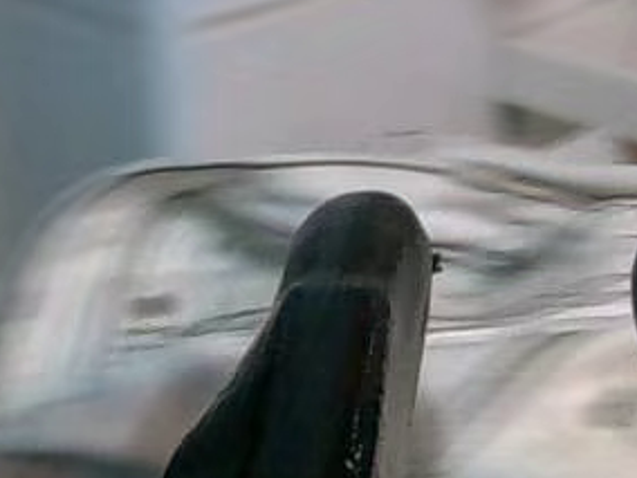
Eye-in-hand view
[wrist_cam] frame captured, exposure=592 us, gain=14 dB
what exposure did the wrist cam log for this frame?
The logged exposure was 592 us.

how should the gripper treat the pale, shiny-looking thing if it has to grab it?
Gently, with a light grip.

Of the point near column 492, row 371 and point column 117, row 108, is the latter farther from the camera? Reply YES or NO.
YES

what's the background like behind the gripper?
It's blurry and mostly pale white and grey, with a bluish area at the upper left.

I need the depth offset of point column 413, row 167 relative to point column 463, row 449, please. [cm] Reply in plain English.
About 12.6 cm.

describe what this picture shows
A dark gripper finger with a rounded tip points up in front of a blurry, pale, streaky object with a rounded left edge.

